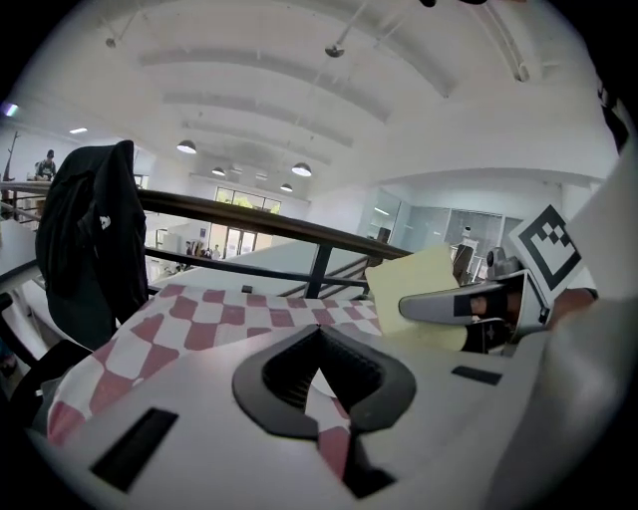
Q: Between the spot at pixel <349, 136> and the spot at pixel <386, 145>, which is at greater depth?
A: the spot at pixel <349, 136>
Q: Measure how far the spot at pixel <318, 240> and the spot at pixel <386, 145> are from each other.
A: ~3.18 metres
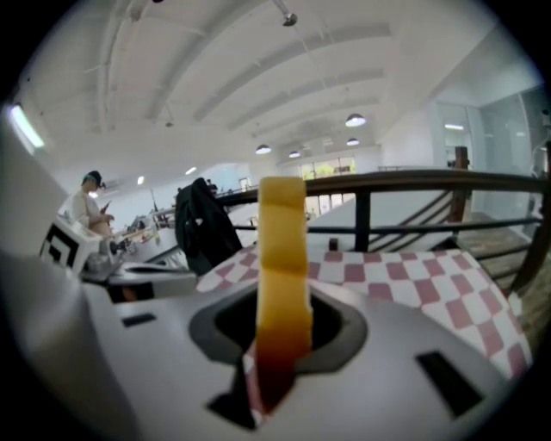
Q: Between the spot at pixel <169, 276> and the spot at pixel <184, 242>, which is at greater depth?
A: the spot at pixel <184, 242>
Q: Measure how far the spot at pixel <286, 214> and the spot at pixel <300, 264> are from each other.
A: ~0.03 metres
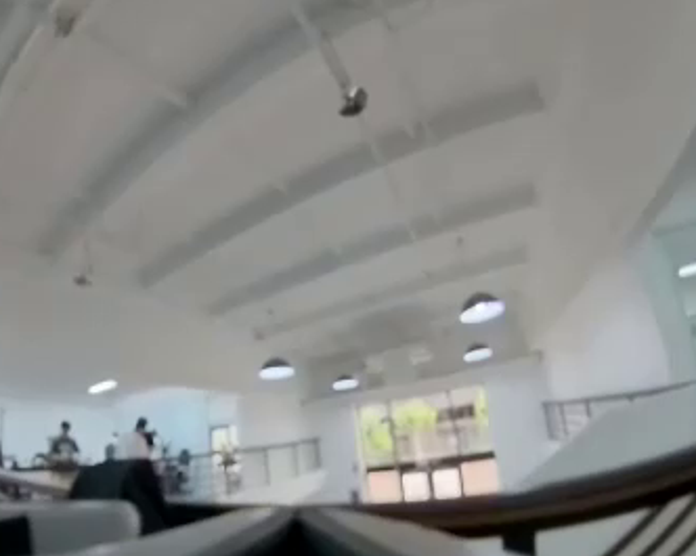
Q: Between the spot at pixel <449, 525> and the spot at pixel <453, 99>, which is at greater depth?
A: the spot at pixel <453, 99>
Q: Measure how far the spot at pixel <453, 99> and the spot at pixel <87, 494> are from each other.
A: ~3.55 metres
